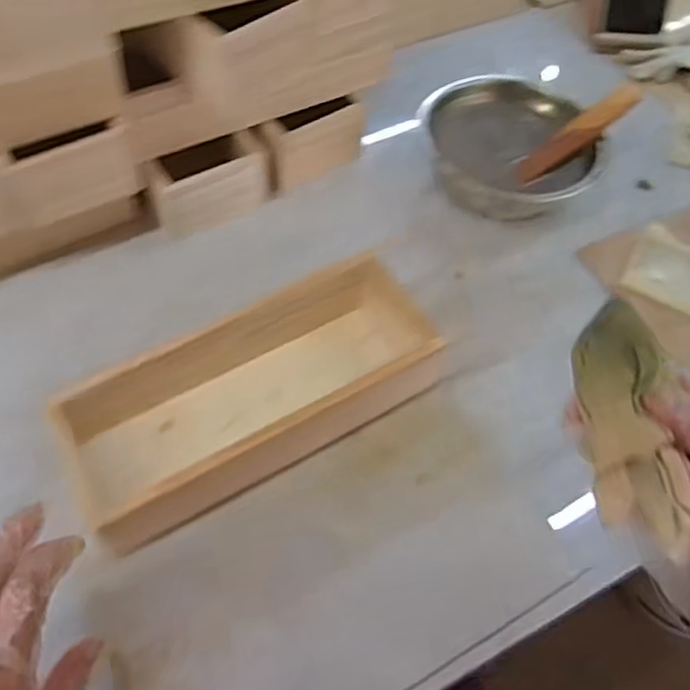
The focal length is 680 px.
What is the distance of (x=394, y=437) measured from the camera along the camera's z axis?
523 millimetres

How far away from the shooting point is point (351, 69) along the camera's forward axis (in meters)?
0.63

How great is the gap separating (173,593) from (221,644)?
4.4 cm

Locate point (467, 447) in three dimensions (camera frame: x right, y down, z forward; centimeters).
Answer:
(9.1, 7.6, 52.0)

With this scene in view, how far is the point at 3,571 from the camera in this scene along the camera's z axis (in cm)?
33.0

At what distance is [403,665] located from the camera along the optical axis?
44.0cm

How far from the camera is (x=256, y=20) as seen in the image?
0.50 m

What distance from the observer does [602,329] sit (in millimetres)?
351

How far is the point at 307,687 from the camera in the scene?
16.97 inches

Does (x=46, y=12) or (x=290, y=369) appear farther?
(x=290, y=369)

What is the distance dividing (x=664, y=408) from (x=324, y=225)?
35.2cm

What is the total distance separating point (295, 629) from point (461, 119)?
481 millimetres

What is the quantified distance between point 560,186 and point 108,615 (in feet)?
1.72

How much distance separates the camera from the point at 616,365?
350 millimetres

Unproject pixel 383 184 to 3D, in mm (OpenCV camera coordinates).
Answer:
(36, -148, 628)

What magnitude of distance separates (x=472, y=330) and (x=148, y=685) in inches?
14.25

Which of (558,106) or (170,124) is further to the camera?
(558,106)

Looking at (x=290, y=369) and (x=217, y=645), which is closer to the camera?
(x=217, y=645)

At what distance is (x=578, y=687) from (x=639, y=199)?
0.88 meters

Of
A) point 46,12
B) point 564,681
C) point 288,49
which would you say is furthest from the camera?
point 564,681

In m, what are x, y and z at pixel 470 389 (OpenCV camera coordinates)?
(0.100, 0.036, 0.557)

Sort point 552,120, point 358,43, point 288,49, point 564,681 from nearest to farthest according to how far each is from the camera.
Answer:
point 288,49 → point 358,43 → point 552,120 → point 564,681

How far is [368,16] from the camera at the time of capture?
0.59 meters
